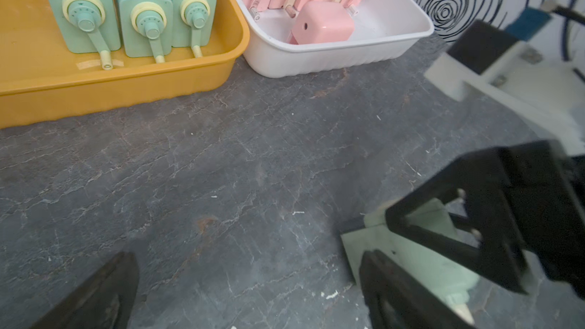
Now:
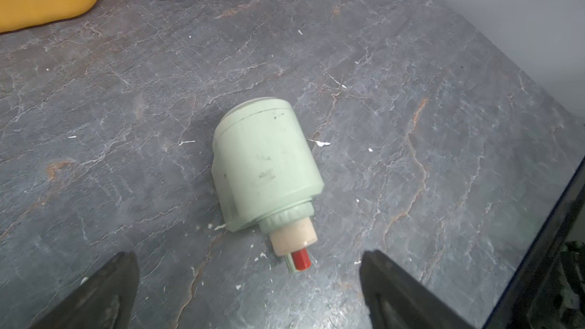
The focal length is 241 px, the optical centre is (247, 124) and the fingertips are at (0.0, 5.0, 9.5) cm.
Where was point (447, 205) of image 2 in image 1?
[518, 305]
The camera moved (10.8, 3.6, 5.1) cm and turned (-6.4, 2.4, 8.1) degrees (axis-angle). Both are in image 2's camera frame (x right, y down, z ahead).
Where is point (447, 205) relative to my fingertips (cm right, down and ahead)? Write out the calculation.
Match in image 1: (518, 305)
Lens distortion: small
With the camera's turn undone = (518, 305) rotated by (6.4, -2.4, -8.1) degrees = (499, 225)
Parallax in x = 499 − 447 = 52 px
Pixels from centre = 499 − 247 = 252 px
Depth = (focal length × move right − pixels from centre × move ahead) / parallax = (241 × 10.8 − 252 × 5.1) / 52 = (2602.8 − 1285.2) / 52 = 1317.6 / 52 = 25.3 cm
Right of the camera ≈ 21.1 cm
Down from the camera ≈ 7.9 cm
From the fingertips = (right, down, depth) − fingertips = (21.1, 7.9, 25.3) − (0.0, 5.0, 9.5) = (21.1, 2.9, 15.8) cm
Between the fingers? no
